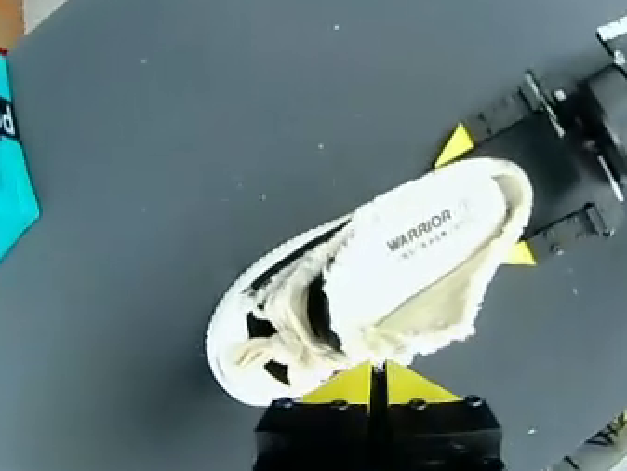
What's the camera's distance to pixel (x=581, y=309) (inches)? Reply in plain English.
Pixel (x=581, y=309) sits 11.2 inches from the camera.
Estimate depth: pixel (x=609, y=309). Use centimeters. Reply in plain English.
Seen from the camera, pixel (x=609, y=309) lies at a depth of 28.1 centimeters.
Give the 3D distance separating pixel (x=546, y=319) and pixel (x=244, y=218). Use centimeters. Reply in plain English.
As the crow flies, pixel (x=546, y=319) to pixel (x=244, y=218) is 26.4 centimeters.
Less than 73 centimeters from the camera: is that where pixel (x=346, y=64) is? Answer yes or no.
yes
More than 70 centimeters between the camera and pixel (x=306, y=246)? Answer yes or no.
no
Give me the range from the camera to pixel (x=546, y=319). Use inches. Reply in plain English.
The depth of pixel (x=546, y=319) is 11.3 inches.
